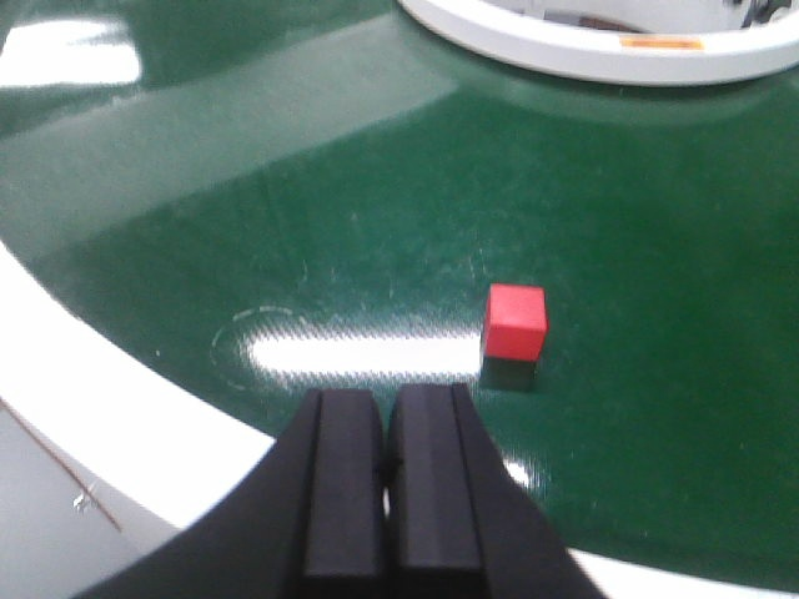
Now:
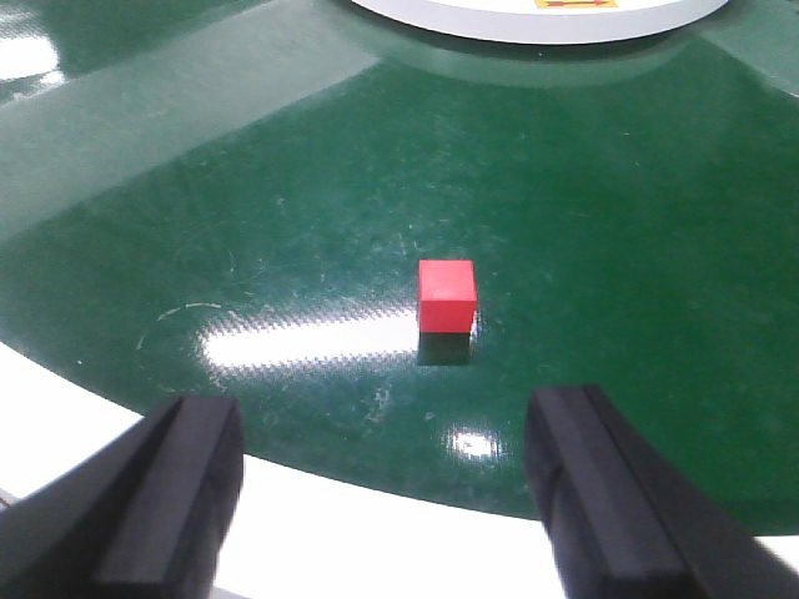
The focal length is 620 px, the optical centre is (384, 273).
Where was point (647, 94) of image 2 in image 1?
[729, 138]
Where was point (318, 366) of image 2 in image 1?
[383, 379]
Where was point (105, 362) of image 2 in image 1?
[181, 355]
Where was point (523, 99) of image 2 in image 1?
[601, 135]
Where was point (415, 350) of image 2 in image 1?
[478, 373]
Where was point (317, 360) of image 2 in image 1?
[382, 373]
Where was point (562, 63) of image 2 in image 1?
[642, 102]
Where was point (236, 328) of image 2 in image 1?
[305, 335]
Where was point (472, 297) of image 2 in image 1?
[542, 326]
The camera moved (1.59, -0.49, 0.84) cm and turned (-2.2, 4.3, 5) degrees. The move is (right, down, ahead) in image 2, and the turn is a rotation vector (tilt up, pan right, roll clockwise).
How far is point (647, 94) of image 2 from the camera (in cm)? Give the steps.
Same point in image 1: (729, 138)
Lens distortion: small
Without the rotation = (729, 138) rotated by (2.2, -4.3, -5) degrees = (660, 91)
Disparity in x = 660 - 647 = 13 px
Pixels from centre = 660 - 384 = 276 px
Depth = (focal length * move right - pixels from centre * move ahead) / disparity = (620 * 1.59 - 276 * 0.84) / 13 = (985.8 - 231.84) / 13 = 753.96 / 13 = 58.0 cm
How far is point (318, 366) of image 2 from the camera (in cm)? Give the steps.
Same point in image 1: (383, 379)
Lens distortion: small
Without the rotation = (383, 379) rotated by (2.2, -4.3, -5) degrees = (345, 357)
Disparity in x = 345 - 318 = 27 px
Pixels from centre = 345 - 384 = -39 px
Depth = (focal length * move right - pixels from centre * move ahead) / disparity = (620 * 1.59 - (-39) * 0.84) / 27 = (985.8 - (-32.76)) / 27 = 1018.56 / 27 = 37.7 cm
